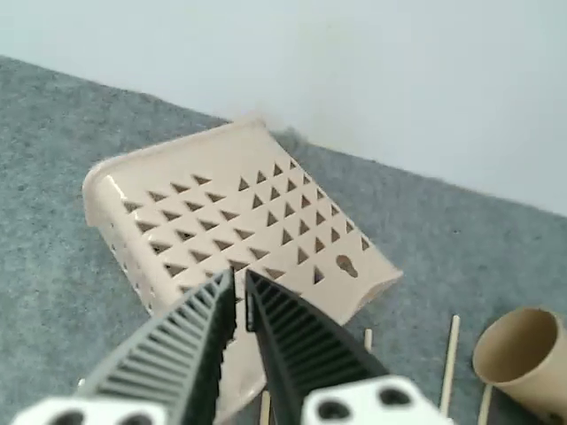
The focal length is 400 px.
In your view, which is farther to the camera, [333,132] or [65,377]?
[333,132]

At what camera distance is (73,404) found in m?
0.071

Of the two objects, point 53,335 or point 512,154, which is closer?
point 53,335

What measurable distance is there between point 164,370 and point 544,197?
47.2 cm

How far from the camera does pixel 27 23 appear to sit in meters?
0.337

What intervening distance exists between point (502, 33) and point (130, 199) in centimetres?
30.0

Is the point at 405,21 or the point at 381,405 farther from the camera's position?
the point at 405,21

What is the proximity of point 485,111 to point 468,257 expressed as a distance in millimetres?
135

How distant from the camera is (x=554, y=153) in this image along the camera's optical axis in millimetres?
398

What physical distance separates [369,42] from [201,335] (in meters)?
0.300

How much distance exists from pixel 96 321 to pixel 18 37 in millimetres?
265

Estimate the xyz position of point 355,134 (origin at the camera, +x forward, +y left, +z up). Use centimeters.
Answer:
(40.3, -7.4, 8.1)

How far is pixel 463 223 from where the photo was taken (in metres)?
0.382

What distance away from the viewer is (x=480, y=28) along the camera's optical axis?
309 mm

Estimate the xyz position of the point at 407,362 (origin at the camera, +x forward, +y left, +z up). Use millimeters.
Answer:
(297, -93, -110)

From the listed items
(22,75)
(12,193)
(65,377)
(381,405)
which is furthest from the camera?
(22,75)

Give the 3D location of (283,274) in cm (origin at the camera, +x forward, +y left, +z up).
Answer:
(24.3, -0.1, -3.7)

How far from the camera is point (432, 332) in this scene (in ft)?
1.032

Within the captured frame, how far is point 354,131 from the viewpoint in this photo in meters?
0.400

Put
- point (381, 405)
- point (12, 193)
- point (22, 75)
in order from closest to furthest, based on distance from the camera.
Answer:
1. point (381, 405)
2. point (12, 193)
3. point (22, 75)

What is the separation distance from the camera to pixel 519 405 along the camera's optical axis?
0.302 meters

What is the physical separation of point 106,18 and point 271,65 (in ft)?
0.460

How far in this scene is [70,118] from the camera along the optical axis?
340mm
